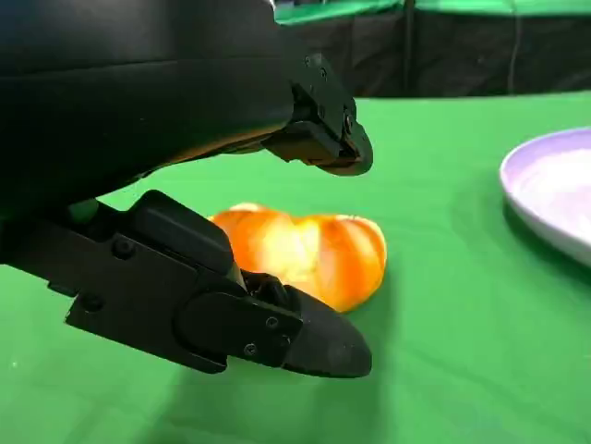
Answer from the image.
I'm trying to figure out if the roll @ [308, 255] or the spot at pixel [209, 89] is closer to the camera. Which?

spot at pixel [209, 89]

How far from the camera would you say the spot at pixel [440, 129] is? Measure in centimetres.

40.3

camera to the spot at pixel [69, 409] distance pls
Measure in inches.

6.3

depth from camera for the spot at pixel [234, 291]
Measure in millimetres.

89

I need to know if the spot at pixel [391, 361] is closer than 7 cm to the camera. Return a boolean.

False

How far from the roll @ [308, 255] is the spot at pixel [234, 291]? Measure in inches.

3.0

